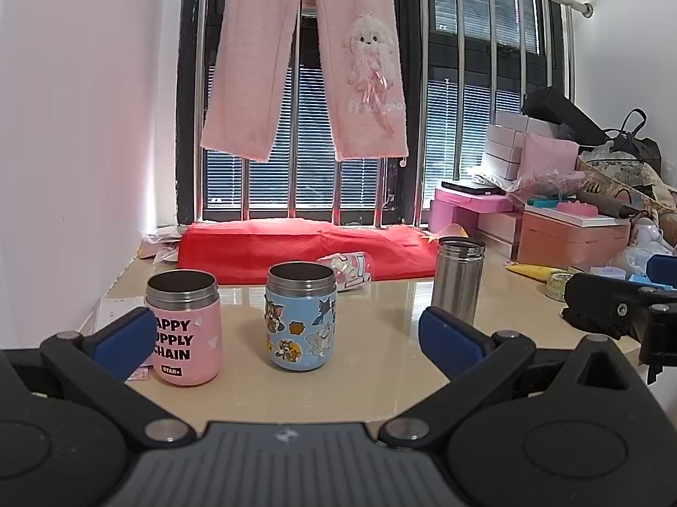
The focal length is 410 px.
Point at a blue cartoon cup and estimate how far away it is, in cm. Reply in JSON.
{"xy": [300, 317], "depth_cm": 43.2}
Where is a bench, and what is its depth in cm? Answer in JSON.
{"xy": [363, 392], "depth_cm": 41.2}
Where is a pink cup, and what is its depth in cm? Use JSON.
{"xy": [182, 328], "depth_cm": 39.0}
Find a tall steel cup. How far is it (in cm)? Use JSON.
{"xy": [457, 279], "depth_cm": 46.9}
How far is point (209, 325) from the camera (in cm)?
40.6
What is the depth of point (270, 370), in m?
0.46
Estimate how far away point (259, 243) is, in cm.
88.9
